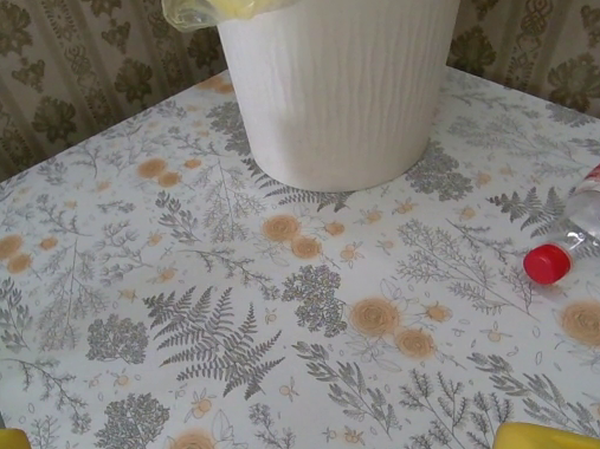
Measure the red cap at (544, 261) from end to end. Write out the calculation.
Actual span ~ 3.2 cm
Edges: (532, 249), (561, 278)
Span in pixels = sqrt((561 - 532)**2 + (278 - 249)**2) = 41 px
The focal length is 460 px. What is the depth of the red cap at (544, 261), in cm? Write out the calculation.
Depth = focal length * actual span / span in pixels = 460 * 3.2 / 41 = 35.9 cm
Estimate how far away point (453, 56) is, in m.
0.658
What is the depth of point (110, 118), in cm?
75.4
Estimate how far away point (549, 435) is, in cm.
8.2
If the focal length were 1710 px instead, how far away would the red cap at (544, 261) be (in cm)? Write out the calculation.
Depth = focal length * actual span / span in pixels = 1710 * 3.2 / 41 = 133.5 cm
